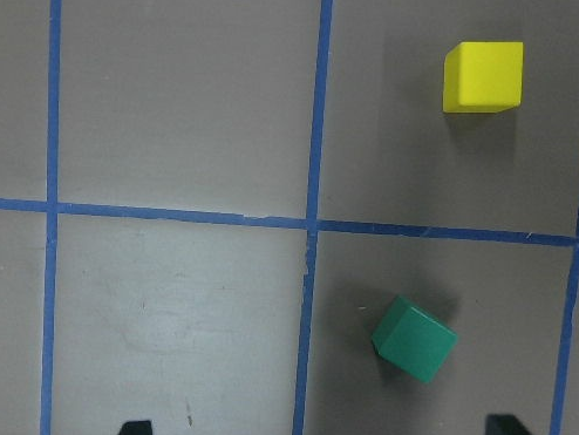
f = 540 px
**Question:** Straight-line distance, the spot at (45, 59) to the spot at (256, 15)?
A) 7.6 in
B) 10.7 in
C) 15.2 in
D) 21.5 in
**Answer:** A) 7.6 in

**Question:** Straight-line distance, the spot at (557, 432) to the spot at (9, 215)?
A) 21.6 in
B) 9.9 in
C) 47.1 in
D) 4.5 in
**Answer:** A) 21.6 in

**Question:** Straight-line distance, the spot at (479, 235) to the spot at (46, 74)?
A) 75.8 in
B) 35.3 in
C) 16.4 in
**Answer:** C) 16.4 in

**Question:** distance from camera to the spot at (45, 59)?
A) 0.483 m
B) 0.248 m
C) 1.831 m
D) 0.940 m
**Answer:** A) 0.483 m

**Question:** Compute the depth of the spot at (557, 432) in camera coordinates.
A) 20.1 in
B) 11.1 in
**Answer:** A) 20.1 in

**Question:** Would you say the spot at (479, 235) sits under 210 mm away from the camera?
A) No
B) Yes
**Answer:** A) No

